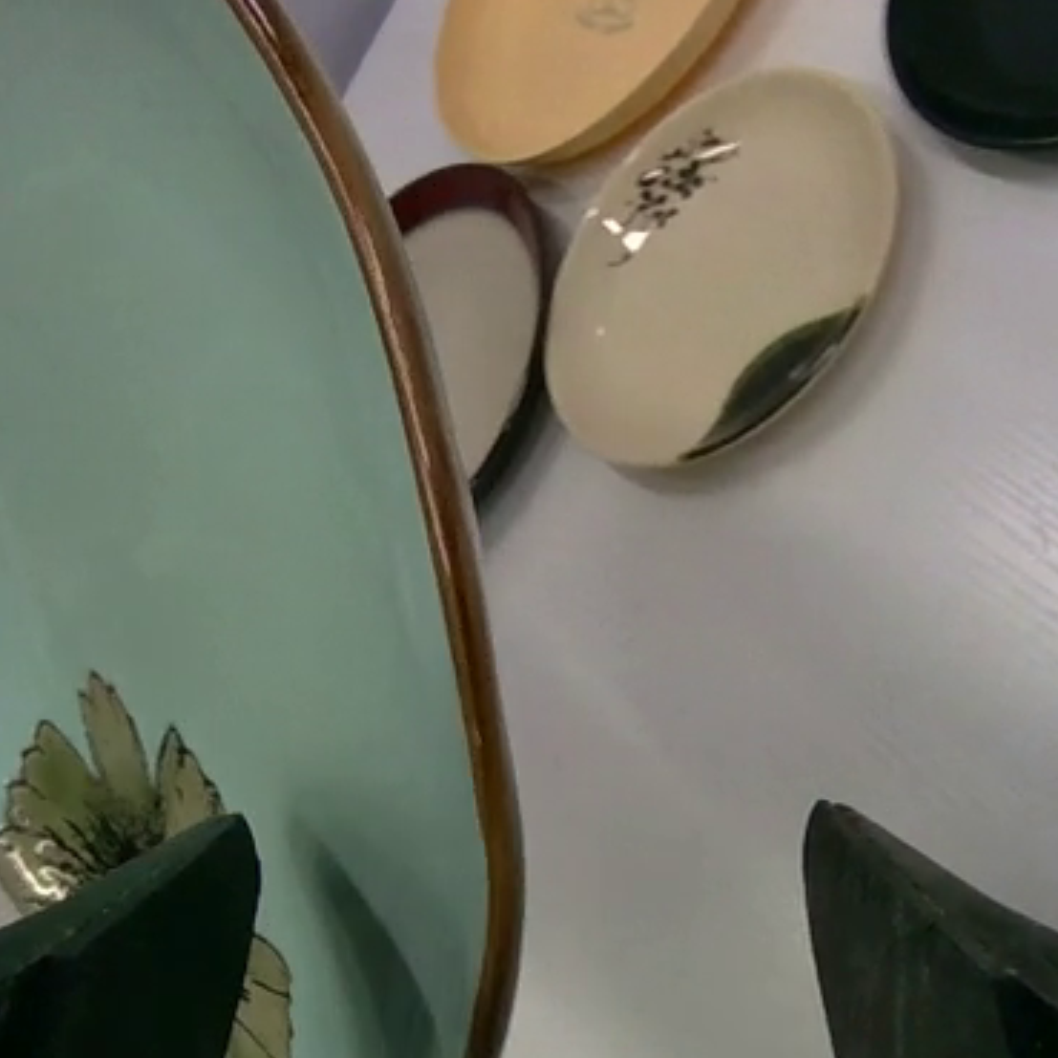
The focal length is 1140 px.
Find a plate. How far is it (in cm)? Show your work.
Pixel: (721, 270)
Endpoints: (599, 452), (847, 80)
Apparent span = √((847 - 599)² + (452 - 80)²) = 447 px
True span ≈ 15.2 cm
Depth = focal length · true span / apparent span = 1140 · 15.2 / 447 = 38.8 cm
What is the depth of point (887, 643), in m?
0.338
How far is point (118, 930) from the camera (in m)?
0.103
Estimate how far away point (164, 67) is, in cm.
11.8
